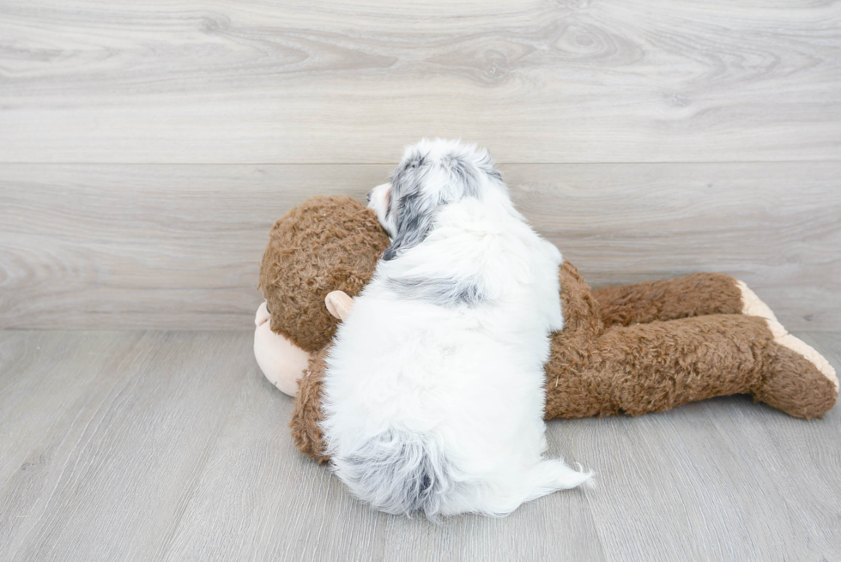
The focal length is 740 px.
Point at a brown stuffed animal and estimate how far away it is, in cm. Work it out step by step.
Position in the image: (585, 355)
Edges: (263, 291), (834, 372)
Size in pixels = √((834 - 263)² + (372 - 291)²) = 577 px
Physical size ≈ 48.1 cm
Distance from the camera = focal length × physical size / size in pixels = 740 × 48.1 / 577 = 61.7 cm
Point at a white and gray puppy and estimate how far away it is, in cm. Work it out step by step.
Position in the image: (448, 348)
Edges: (435, 516), (458, 142)
Size in pixels = √((458 - 435)² + (516 - 142)²) = 375 px
Physical size ≈ 27.1 cm
Distance from the camera = focal length × physical size / size in pixels = 740 × 27.1 / 375 = 53.5 cm
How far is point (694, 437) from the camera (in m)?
0.613
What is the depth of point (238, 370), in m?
0.714
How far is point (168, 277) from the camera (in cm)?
75.6
